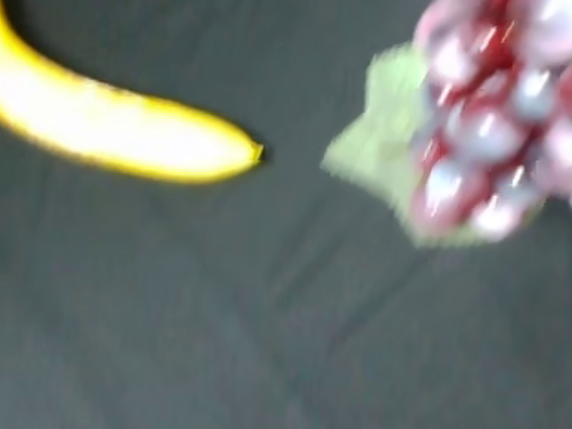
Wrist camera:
The distance from the camera to the spot at (x=372, y=260) is 44.2 centimeters.
The spot at (x=174, y=285) has a depth from the camera of 44.5 centimeters.
From where the picture was taken, the spot at (x=305, y=85) is about 45.7 centimeters away.
Going straight from the spot at (x=232, y=186) to the spot at (x=305, y=85) covers 6.3 centimeters.
In camera coordinates, the spot at (x=23, y=310) has a depth of 44.6 centimeters.
